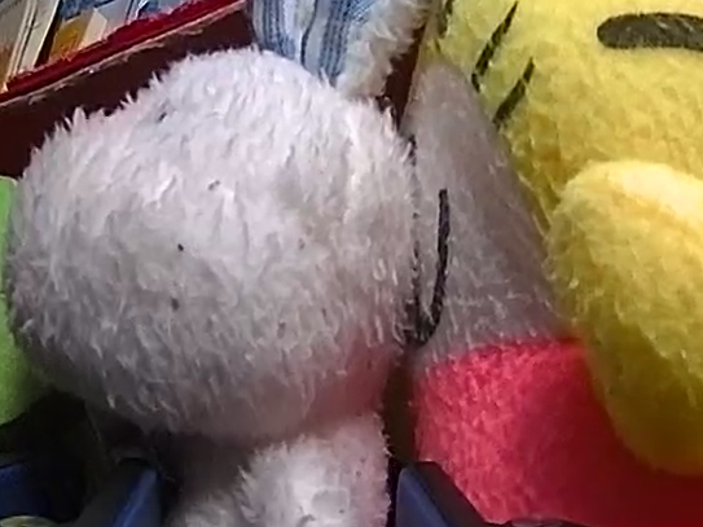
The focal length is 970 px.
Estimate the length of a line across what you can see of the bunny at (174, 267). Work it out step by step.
Physical size ~ 6.8 cm
Edge pixels: (6, 244), (410, 301)
Size in pixels = sqrt((410 - 6)**2 + (301 - 244)**2) = 408 px
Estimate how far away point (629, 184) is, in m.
0.110
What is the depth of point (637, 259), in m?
0.107
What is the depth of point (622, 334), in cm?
10.9
